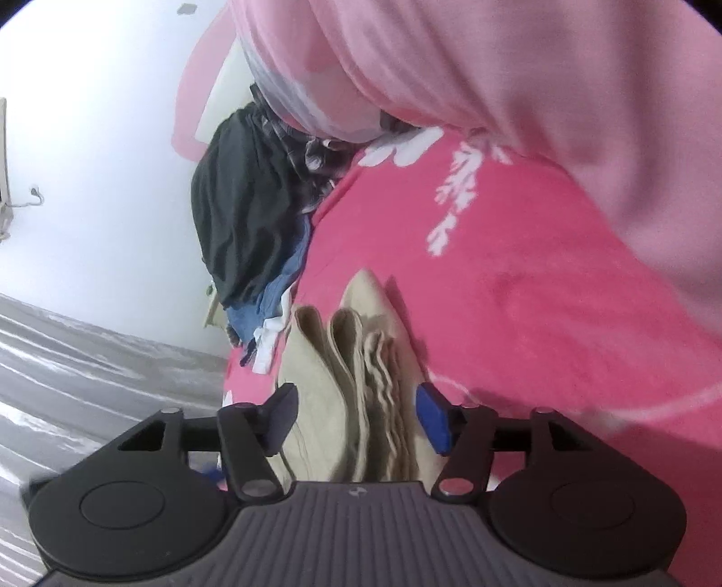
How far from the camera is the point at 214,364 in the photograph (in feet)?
5.488

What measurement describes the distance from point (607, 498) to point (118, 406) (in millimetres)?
1761

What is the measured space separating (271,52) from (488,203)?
0.224 m

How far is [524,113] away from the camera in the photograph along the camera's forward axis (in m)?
0.065

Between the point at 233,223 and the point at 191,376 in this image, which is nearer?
the point at 233,223

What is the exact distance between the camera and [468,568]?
3.6cm

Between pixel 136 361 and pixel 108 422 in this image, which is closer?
pixel 108 422

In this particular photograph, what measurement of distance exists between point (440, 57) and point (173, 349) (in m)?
1.861

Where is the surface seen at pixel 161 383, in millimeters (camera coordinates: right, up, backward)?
(-982, -374, -1444)

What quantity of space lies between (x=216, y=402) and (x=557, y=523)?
5.643 ft

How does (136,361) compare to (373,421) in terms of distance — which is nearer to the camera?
(373,421)

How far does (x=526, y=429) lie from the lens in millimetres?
77

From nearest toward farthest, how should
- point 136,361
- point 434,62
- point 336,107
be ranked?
point 434,62 < point 336,107 < point 136,361

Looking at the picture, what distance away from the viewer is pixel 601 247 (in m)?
0.116

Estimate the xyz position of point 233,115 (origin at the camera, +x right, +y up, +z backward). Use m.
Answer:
(-0.247, 0.380, -0.555)

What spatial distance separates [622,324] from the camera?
0.102 meters

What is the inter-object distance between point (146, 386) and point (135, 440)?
168.6 cm

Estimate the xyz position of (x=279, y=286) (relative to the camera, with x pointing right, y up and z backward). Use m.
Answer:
(-0.133, 0.036, -0.557)

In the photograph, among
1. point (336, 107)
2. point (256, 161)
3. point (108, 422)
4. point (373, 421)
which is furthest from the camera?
point (108, 422)

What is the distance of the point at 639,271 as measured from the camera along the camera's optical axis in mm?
98

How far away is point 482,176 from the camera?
20.3cm

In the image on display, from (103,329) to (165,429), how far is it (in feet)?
6.181

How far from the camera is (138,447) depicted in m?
0.064
